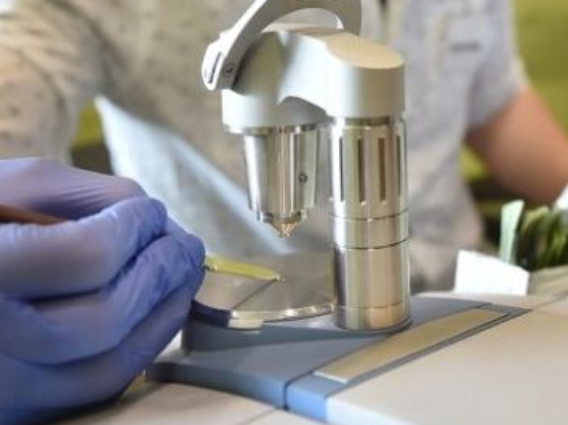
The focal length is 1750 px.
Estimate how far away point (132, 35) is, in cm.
118.7
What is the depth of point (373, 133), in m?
0.722
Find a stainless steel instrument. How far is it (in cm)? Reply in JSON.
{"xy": [308, 107], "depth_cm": 73.5}
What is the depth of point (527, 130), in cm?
150.3
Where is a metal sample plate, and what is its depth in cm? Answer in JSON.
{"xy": [268, 294], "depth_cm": 78.4}
